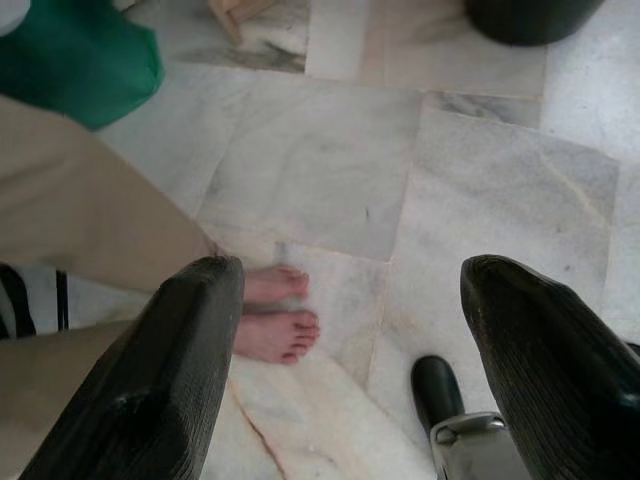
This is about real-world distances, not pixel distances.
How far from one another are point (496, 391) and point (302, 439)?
2.165 feet

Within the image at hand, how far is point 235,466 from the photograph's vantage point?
0.69 m

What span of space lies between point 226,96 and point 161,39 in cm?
21.7

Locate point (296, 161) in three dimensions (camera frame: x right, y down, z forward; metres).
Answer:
(-0.052, -0.146, 0.765)

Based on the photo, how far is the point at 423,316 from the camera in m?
0.67

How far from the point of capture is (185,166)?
82.5cm

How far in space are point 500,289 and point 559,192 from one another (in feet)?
2.23

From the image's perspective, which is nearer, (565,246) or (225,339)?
(225,339)

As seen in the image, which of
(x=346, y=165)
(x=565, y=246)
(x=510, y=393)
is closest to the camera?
(x=510, y=393)

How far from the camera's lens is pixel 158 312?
0.231ft

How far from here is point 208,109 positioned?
83.4cm

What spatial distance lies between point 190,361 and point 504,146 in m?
0.73

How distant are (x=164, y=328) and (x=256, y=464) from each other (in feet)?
2.36

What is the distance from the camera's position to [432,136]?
718 mm

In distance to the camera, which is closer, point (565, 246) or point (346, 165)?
point (565, 246)

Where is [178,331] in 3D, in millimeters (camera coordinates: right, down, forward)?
(-23, 15, 65)

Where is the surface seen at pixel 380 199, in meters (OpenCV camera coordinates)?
(0.098, -0.070, 0.715)

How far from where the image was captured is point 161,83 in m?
0.87

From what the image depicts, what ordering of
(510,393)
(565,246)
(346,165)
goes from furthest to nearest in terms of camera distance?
(346,165)
(565,246)
(510,393)

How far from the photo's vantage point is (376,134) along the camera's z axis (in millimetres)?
740

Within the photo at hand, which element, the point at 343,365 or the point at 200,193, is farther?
the point at 200,193

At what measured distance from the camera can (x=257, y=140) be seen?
0.80m

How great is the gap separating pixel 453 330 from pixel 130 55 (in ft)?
2.64
